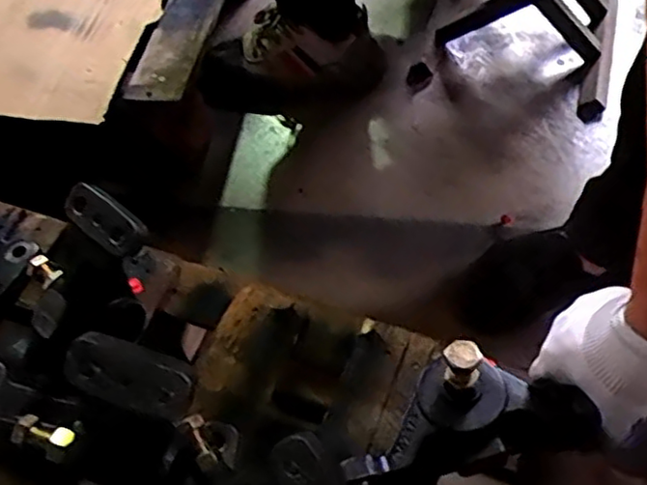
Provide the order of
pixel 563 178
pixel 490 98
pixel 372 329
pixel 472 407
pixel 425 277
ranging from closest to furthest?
1. pixel 472 407
2. pixel 372 329
3. pixel 425 277
4. pixel 563 178
5. pixel 490 98

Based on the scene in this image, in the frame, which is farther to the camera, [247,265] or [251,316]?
[247,265]

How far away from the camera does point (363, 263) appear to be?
81.5 centimetres

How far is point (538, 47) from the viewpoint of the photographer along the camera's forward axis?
1.036 meters

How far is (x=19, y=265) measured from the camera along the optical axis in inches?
26.44

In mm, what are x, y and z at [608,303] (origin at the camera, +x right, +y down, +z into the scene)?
(206, 44, 479)

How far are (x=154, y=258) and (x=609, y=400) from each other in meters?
0.444

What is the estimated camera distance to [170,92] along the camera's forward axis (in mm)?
800

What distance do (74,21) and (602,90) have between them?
0.729 meters

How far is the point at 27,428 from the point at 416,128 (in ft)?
2.127

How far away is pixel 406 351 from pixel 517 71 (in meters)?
0.567

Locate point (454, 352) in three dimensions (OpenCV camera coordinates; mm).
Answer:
(96, 81, 488)

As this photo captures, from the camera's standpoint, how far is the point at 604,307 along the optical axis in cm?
47.4

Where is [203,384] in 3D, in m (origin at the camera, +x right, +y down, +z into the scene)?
(-0.110, 0.130, 0.610)

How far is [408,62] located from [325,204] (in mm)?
283

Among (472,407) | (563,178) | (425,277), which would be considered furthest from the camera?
(563,178)

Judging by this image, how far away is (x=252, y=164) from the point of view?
0.919 m

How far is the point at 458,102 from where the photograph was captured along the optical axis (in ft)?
3.168

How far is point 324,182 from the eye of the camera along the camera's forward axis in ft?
2.954

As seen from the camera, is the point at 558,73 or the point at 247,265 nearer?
the point at 247,265

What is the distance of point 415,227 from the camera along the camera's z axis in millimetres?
859

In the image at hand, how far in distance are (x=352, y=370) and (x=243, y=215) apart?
1.014 ft

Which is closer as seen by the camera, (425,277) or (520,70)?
(425,277)
